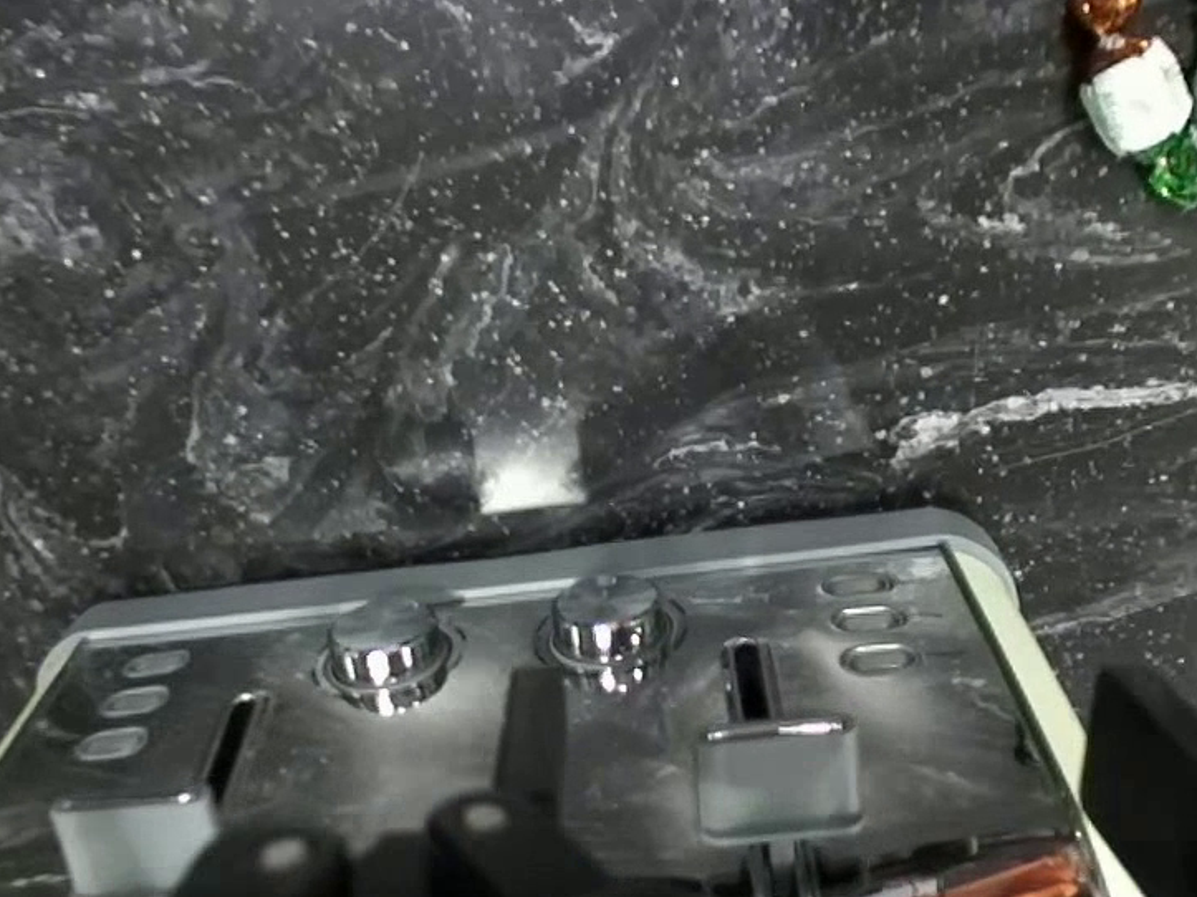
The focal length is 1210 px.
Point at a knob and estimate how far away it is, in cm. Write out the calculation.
Position in the image: (610, 608)
Edge pixels: (552, 619), (664, 619)
Apparent span = 664 - 552 = 112 px
Real span ~ 2.6 cm
Depth = focal length * real span / apparent span = 1210 * 2.6 / 112 = 28.1 cm
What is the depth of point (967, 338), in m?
0.32
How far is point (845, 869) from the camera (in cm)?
23.5
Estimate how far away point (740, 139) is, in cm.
29.3
